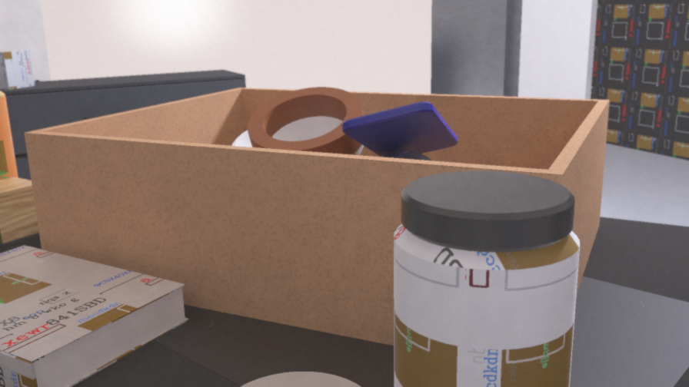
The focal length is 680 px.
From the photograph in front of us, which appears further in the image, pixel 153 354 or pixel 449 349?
pixel 153 354

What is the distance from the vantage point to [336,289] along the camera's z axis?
0.440 m

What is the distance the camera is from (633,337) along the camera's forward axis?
0.436m

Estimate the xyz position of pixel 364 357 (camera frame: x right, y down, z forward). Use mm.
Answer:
(12, 101, 419)

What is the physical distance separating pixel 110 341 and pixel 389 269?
0.177 metres

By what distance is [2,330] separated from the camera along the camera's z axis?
0.406 m

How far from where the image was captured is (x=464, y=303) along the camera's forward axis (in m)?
0.252

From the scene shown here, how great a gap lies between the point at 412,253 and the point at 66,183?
352 mm

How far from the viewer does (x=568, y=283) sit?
260 millimetres

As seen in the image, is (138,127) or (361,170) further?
(138,127)

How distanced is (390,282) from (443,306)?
0.166m

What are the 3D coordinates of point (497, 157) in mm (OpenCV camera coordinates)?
(151, -36, 671)

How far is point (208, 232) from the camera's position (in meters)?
0.473

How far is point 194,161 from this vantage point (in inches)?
18.21

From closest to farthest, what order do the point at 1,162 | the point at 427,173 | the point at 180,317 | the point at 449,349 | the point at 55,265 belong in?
1. the point at 449,349
2. the point at 427,173
3. the point at 180,317
4. the point at 55,265
5. the point at 1,162

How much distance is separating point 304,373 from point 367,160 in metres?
0.130

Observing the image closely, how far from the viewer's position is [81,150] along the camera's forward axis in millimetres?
505
